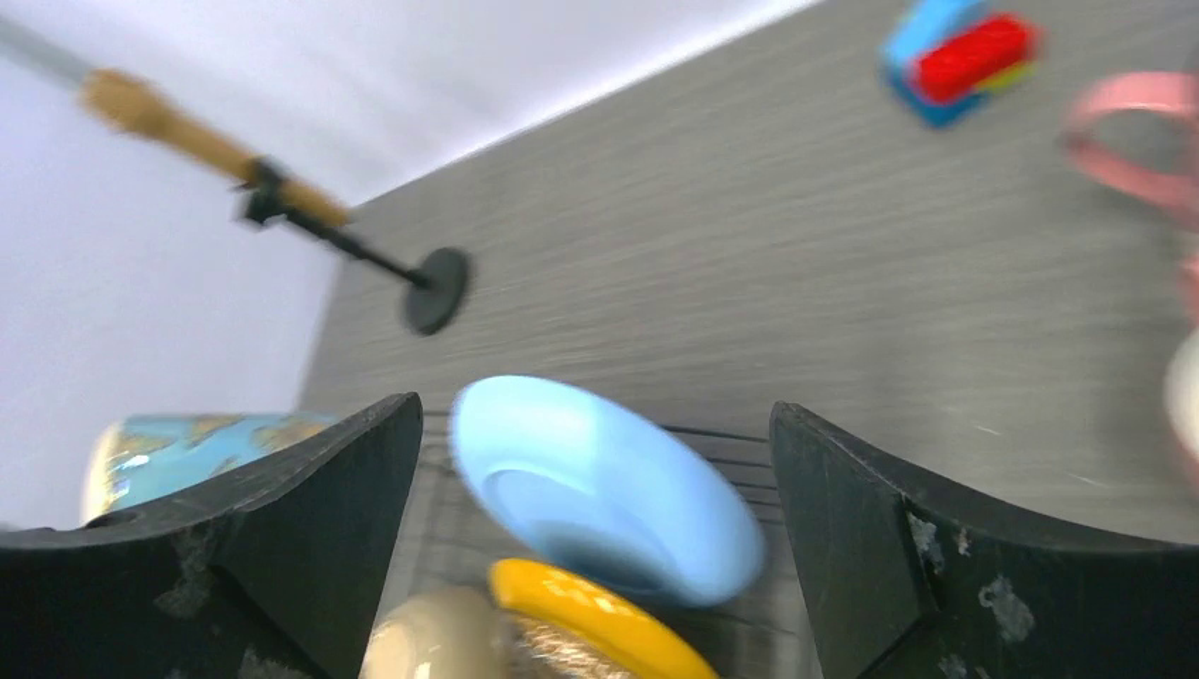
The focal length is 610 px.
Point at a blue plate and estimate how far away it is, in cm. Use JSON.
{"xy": [584, 480], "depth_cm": 29.4}
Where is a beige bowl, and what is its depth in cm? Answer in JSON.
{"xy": [439, 637], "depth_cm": 42.3}
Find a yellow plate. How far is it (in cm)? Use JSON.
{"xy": [543, 593], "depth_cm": 32.0}
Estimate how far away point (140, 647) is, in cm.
6.2
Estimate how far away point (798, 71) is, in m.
0.515
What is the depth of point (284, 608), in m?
0.088
